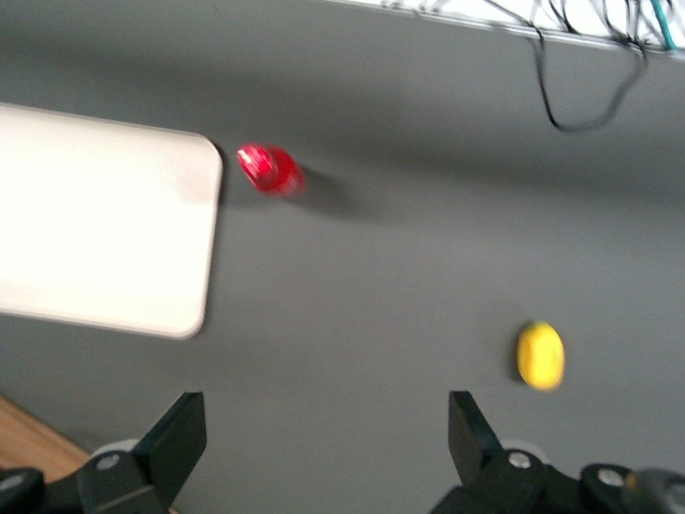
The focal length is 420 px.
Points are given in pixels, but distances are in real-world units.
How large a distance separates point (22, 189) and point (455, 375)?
634 mm

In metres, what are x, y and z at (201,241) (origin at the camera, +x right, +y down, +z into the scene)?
(-0.188, -0.021, 0.555)

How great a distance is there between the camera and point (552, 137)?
551mm

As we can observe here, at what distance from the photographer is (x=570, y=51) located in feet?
1.779

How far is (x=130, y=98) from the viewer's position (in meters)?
0.537

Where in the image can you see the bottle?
(268, 168)

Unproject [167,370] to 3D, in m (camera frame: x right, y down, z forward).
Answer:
(-0.240, 0.156, 0.569)

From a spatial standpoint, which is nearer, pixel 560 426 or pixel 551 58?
pixel 551 58

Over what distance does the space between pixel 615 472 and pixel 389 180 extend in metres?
0.490

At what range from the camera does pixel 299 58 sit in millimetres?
536

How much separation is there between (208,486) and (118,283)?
1.021 ft

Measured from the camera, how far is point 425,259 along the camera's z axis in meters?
0.562

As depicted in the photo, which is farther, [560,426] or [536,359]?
[560,426]

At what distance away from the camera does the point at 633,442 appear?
590 millimetres

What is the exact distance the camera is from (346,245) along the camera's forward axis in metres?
0.559

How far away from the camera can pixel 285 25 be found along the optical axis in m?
0.532

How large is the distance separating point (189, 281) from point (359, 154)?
11.18 inches
